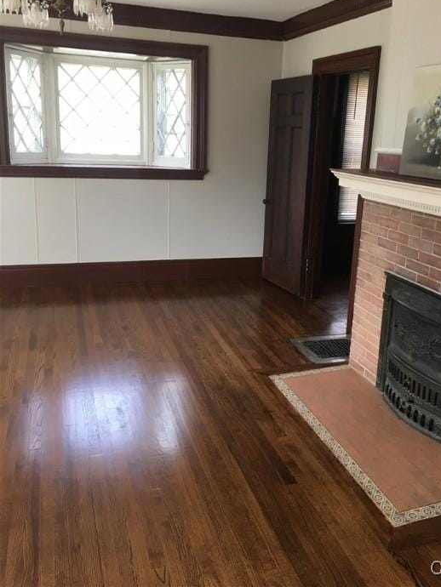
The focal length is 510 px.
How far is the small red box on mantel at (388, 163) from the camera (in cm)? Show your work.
Edges: (376, 162), (400, 162)
Physical size ≈ 14.8 cm
Size in pixels = 400 - 376 = 24 px
Depth = focal length × physical size / size in pixels = 510 × 14.8 / 24 = 314.5 cm
